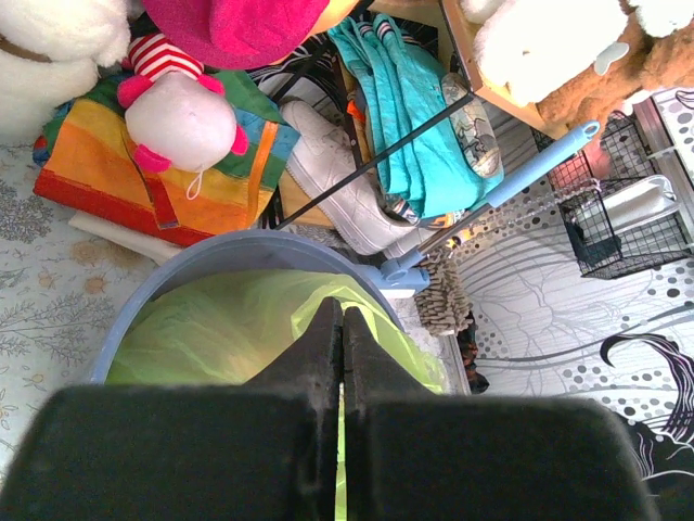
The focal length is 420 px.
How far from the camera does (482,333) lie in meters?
0.927

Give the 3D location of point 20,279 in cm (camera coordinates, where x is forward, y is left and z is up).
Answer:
(42.0, 33.0, -1.3)

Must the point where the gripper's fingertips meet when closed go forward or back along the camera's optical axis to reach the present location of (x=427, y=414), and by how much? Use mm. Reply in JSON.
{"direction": "back", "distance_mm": 116}

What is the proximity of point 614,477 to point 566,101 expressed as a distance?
55.3 centimetres

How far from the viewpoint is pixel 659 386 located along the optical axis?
2.220 ft

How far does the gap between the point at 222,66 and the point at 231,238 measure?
320mm

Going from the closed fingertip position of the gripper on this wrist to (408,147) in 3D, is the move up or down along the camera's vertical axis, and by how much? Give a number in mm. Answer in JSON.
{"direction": "up", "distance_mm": 160}

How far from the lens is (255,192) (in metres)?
0.605

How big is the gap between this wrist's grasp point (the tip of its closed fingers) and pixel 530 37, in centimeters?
39.9

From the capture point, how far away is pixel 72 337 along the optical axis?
1.424ft

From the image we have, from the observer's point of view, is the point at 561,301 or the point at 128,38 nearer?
the point at 128,38

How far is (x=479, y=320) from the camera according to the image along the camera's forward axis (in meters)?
0.934

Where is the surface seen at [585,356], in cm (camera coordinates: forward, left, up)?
(76.5, -43.5, -16.4)

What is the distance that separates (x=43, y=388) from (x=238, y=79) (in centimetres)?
43.9

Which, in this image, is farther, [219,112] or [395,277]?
[395,277]

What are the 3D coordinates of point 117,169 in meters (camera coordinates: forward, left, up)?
(0.466, 0.255, 0.108)

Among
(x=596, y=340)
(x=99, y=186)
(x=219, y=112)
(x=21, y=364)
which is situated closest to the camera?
(x=21, y=364)

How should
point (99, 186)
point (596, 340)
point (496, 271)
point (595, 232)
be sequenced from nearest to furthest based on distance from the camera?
1. point (99, 186)
2. point (595, 232)
3. point (596, 340)
4. point (496, 271)

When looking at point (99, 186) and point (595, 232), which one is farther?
point (595, 232)

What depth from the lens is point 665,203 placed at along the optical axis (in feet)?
1.888

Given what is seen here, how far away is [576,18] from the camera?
0.390m

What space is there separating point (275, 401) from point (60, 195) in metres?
0.509

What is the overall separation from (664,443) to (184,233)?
0.788 meters

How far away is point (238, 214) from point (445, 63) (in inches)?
15.81

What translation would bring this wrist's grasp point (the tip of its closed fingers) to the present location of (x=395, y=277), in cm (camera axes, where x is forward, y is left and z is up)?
(54.7, -8.1, -0.2)

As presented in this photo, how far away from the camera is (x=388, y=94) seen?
512 millimetres

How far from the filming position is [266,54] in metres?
0.458
